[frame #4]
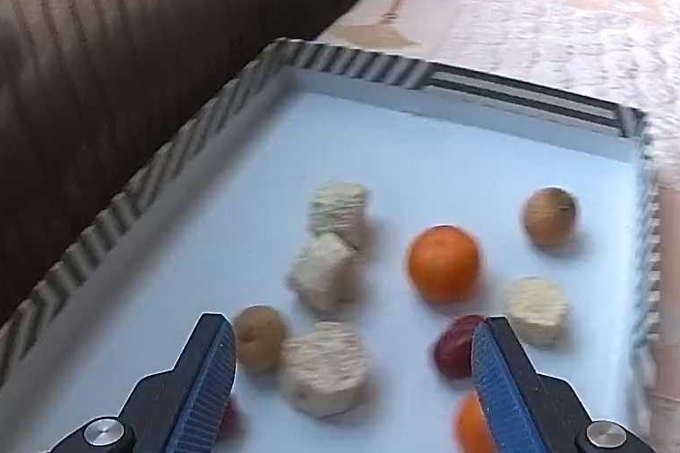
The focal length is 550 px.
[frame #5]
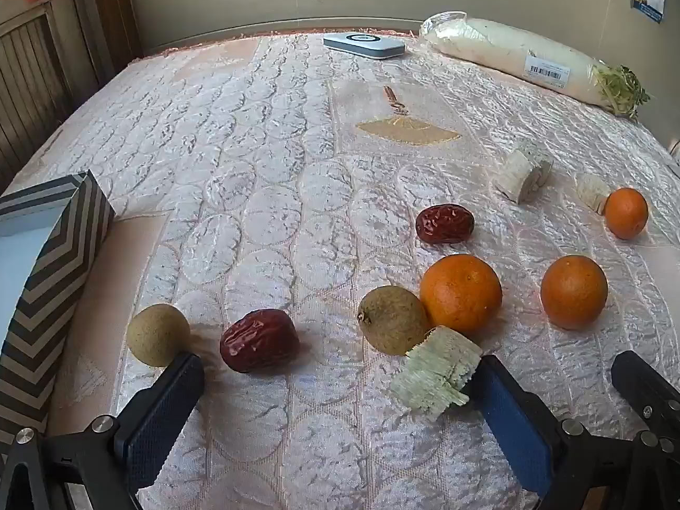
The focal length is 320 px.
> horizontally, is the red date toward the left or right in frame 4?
Right.
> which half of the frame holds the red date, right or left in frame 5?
Right.
